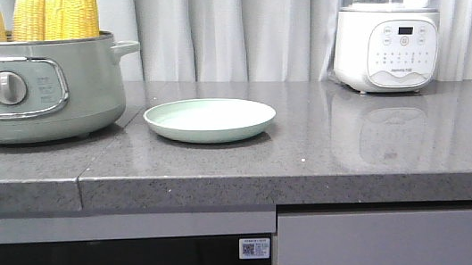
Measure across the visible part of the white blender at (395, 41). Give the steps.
Physical span ≈ 21.5 cm
Edge pixels: (336, 41), (437, 41)
Span in pixels = 437 - 336 = 101 px
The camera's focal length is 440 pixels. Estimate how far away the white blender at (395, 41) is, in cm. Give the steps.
Distance = focal length × physical span / span in pixels = 440 × 21.5 / 101 = 93.7 cm
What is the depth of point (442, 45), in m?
1.103
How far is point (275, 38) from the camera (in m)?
1.082
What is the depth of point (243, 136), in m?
0.620
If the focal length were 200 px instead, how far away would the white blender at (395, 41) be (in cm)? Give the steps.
Distance = focal length × physical span / span in pixels = 200 × 21.5 / 101 = 42.6 cm
